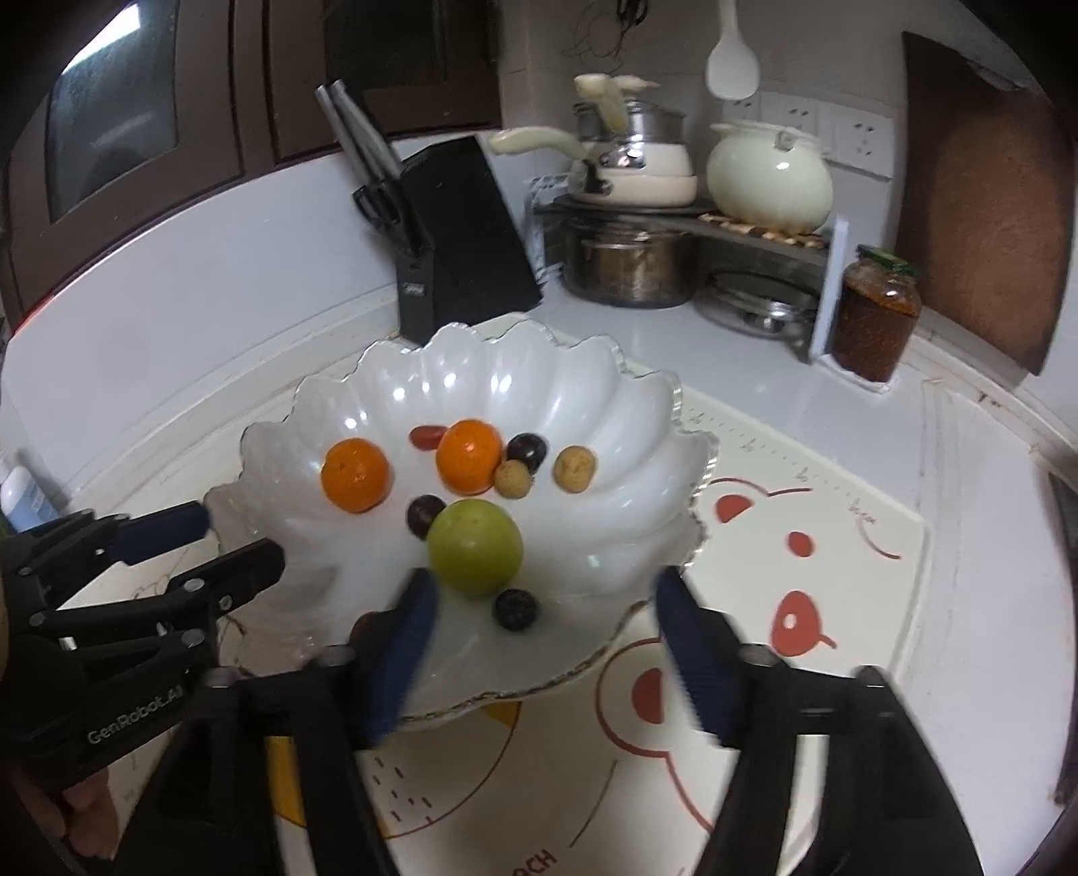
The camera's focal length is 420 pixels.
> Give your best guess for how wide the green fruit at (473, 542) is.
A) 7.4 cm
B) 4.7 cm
B
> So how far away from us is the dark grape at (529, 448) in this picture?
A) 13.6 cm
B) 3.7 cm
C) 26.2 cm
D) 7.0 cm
C
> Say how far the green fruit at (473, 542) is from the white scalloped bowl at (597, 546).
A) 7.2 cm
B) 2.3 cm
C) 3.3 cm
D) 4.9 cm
A
